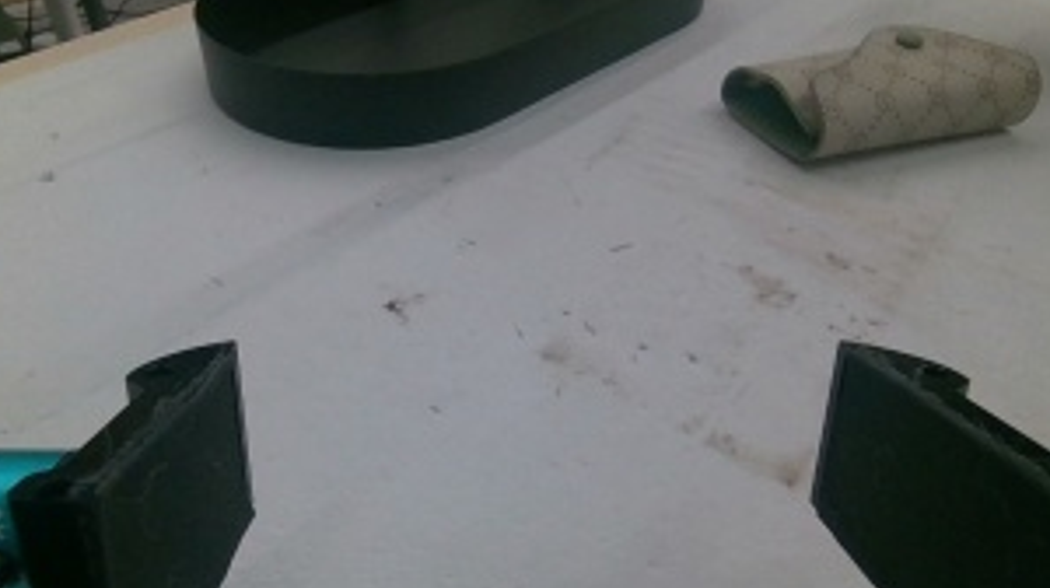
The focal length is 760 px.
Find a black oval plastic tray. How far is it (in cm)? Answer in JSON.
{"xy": [369, 54], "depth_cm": 37.9}
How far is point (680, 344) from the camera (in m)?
0.224
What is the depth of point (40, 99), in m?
0.345
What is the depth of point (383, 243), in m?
0.261
